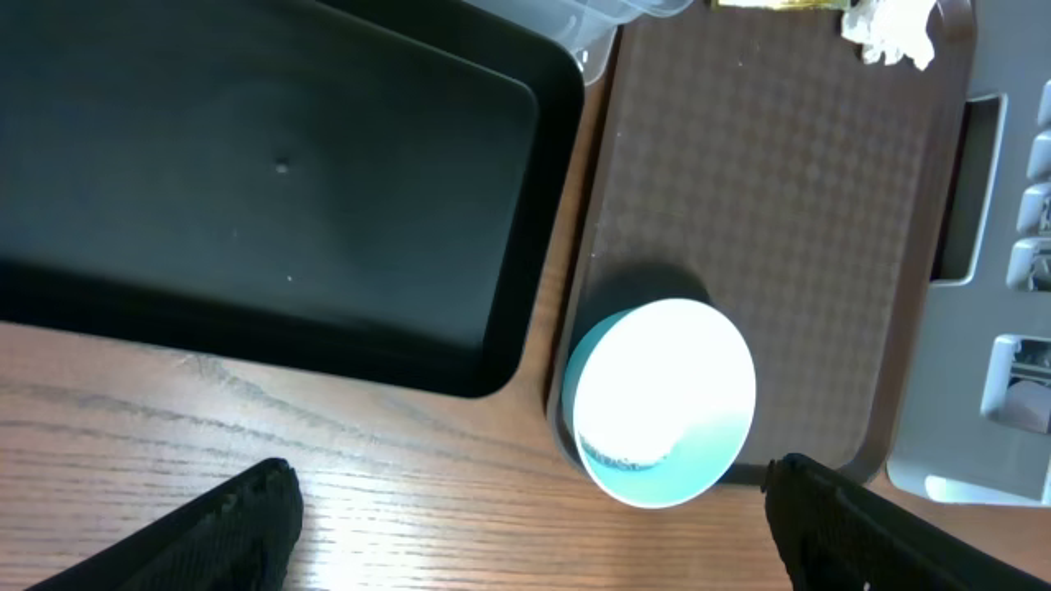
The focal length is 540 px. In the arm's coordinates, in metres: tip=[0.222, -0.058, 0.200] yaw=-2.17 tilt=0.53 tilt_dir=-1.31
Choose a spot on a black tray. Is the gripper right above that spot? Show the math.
Black tray: at (286, 158)
Spot straight below the gripper: (388, 334)
Error right in the picture: about -0.049 m
Error up in the picture: about 0.090 m
Picture right, in the arm's axes = (cos(yaw), sin(yaw)) = (cos(-2.17), sin(-2.17)) = (-0.564, -0.826)
Picture up, in the arm's axes = (-sin(yaw), cos(yaw)) = (0.826, -0.564)
Move = error right * picture right + error up * picture up = -0.049 * (-0.564, -0.826) + 0.090 * (0.826, -0.564) = (0.102, -0.010) m
Target = tip + move = (0.222, -0.058) + (0.102, -0.010) = (0.324, -0.068) m
Length of the move = sqrt(0.102^2 + (-0.010)^2) = 0.102 m
Lined up (within 0.02 m)? 0.102 >= 0.02, so no
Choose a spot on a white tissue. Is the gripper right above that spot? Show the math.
White tissue: at (884, 23)
Spot straight below the gripper: (388, 334)
Error right in the picture: about 0.321 m
Error up in the picture: about 0.205 m
Picture right, in the arm's axes = (cos(yaw), sin(yaw)) = (cos(-2.17), sin(-2.17)) = (-0.564, -0.826)
Picture up, in the arm's axes = (-sin(yaw), cos(yaw)) = (0.826, -0.564)
Move = error right * picture right + error up * picture up = 0.321 * (-0.564, -0.826) + 0.205 * (0.826, -0.564) = (-0.012, -0.381) m
Target = tip + move = (0.222, -0.058) + (-0.012, -0.381) = (0.210, -0.439) m
Length of the move = sqrt((-0.012)^2 + (-0.381)^2) = 0.381 m
Lined up (within 0.02 m)? 0.381 >= 0.02, so no
